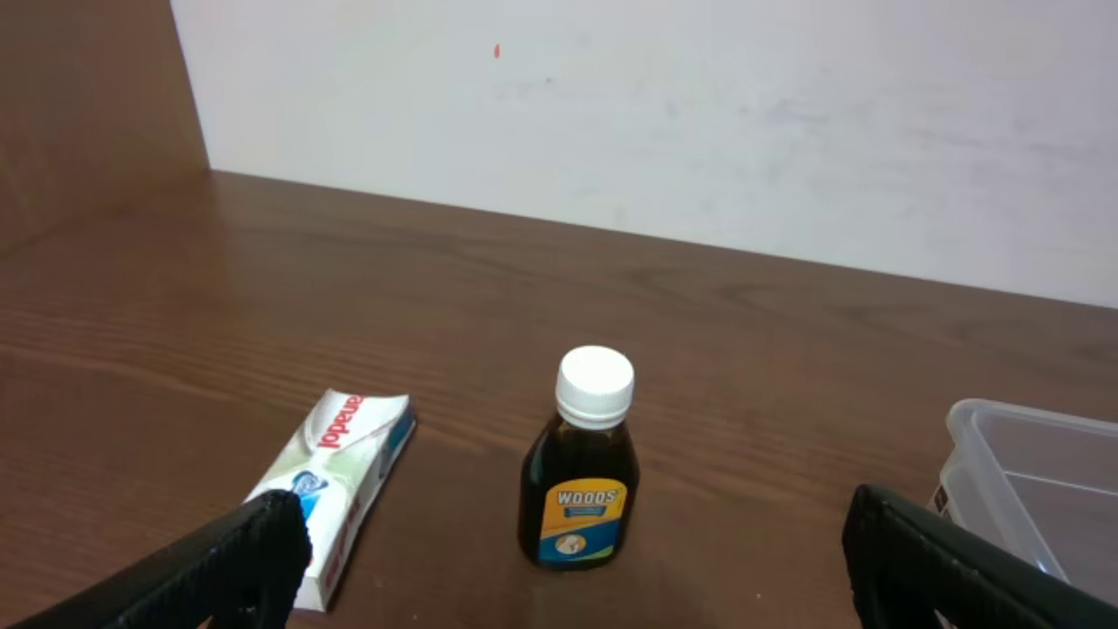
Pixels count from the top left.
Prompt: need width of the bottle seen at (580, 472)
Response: I'd say 4.5 cm.

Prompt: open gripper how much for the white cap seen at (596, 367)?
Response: I'd estimate 2.9 cm.

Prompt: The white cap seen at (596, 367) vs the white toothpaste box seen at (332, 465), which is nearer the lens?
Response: The white cap is in front.

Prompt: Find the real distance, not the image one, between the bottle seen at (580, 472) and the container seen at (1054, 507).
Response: ~21.7 cm

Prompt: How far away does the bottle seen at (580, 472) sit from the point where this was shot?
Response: It's about 23.1 cm away.

